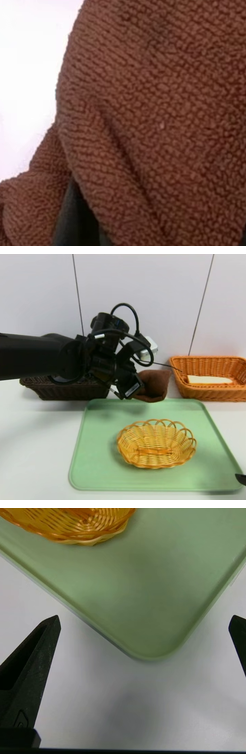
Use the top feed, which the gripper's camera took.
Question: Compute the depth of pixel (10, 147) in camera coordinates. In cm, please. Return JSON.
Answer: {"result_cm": 27.2}

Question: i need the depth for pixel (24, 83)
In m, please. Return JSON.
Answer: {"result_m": 0.281}

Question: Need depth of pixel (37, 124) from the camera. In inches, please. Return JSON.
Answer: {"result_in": 10.7}

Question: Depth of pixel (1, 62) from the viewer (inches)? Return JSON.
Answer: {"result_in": 11.4}

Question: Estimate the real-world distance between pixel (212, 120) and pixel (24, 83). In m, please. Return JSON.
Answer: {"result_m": 0.203}

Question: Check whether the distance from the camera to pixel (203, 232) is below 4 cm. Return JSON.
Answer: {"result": false}

